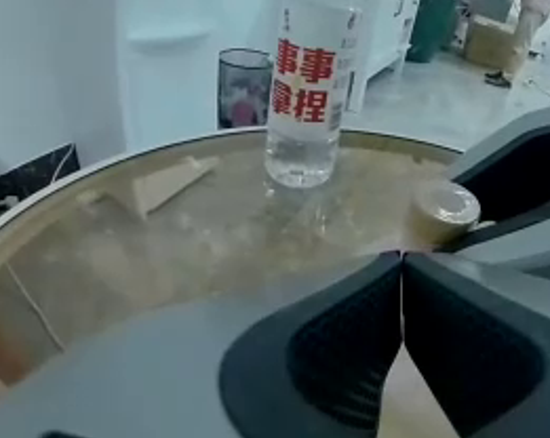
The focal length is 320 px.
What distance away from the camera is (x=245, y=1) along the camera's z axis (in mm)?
1191

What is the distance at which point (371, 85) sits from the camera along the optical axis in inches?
75.86

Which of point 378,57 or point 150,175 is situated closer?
point 150,175

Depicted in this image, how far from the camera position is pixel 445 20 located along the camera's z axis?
2054mm

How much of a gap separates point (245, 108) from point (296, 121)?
106.7 centimetres

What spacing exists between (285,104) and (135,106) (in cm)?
59.1

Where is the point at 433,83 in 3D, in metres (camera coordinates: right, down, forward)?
(1.170, -1.005, 2.071)

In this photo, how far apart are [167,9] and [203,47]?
138mm

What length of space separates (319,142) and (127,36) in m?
0.563

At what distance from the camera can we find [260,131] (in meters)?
0.381

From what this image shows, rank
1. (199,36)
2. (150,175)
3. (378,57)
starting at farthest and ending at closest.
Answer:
(378,57) > (199,36) > (150,175)

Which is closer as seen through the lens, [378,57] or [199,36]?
[199,36]

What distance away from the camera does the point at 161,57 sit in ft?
2.277

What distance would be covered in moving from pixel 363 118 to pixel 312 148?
1404 millimetres

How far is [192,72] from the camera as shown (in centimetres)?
80.1

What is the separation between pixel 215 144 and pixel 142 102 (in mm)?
473

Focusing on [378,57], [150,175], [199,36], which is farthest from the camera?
[378,57]

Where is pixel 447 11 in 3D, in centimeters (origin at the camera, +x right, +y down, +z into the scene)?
(135.4, -168.7, 198.0)

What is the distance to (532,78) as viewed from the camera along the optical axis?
257.6 cm

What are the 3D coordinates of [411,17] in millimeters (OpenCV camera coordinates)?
(870, -1354, 1738)

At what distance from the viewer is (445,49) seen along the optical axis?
10.256 feet

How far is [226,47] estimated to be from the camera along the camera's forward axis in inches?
49.91
